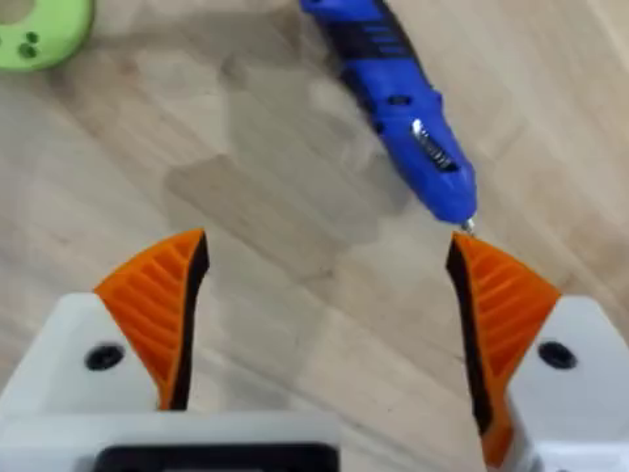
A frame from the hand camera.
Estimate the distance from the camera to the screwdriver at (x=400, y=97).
30.9 centimeters
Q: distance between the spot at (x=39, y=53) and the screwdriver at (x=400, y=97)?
21.7 centimeters
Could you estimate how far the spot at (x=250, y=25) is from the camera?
31.7 centimeters
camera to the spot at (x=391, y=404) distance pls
47.4 centimeters
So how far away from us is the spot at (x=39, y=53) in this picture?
27.7 centimeters
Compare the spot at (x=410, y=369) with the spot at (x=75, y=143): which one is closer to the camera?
The spot at (x=75, y=143)
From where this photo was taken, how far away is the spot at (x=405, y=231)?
40.5 centimeters
